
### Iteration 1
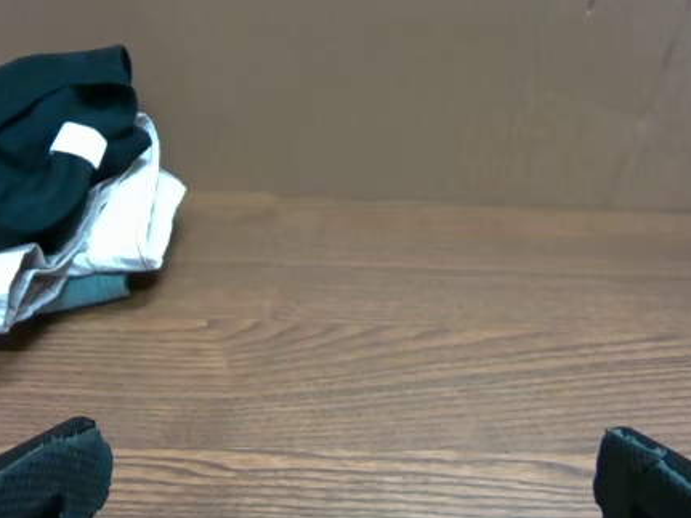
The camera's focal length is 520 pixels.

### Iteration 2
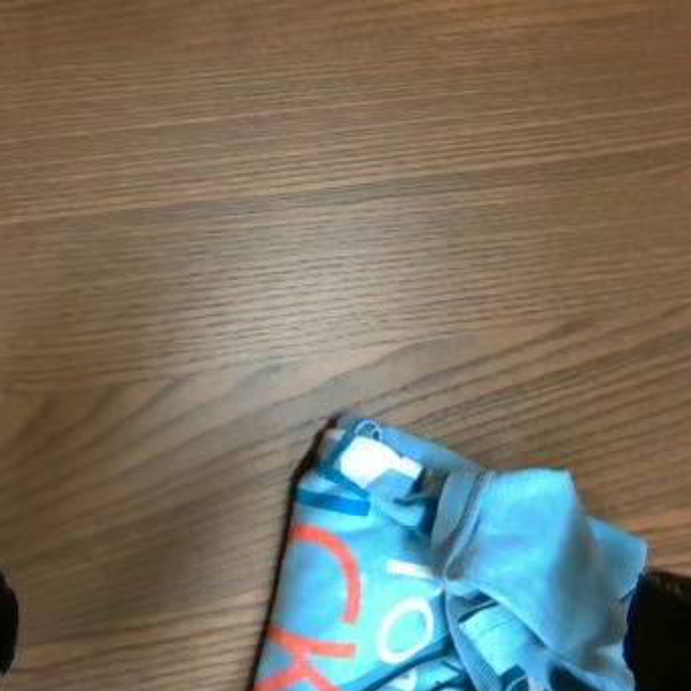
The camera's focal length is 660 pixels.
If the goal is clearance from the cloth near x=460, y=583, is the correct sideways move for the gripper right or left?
left

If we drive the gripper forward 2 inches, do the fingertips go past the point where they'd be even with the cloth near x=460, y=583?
no

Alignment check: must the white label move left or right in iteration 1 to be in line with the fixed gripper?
right

